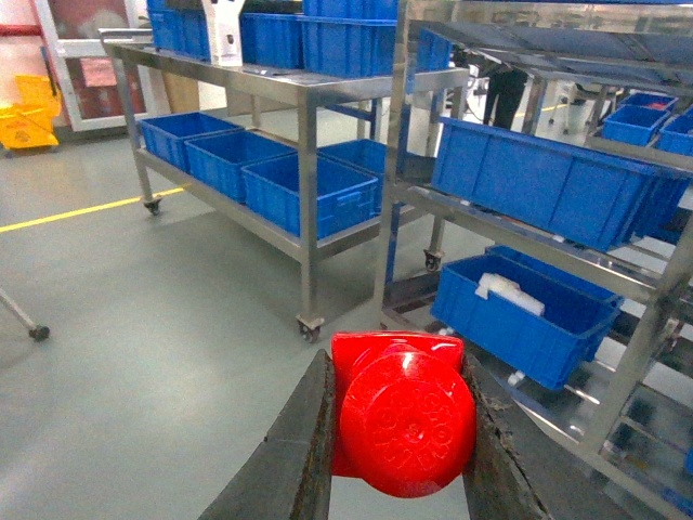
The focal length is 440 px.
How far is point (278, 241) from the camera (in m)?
1.52
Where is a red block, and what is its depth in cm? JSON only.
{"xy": [403, 416], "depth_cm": 7.7}
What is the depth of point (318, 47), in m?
1.45
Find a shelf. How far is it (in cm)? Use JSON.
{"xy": [309, 163], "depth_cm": 124.8}
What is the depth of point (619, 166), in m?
0.78
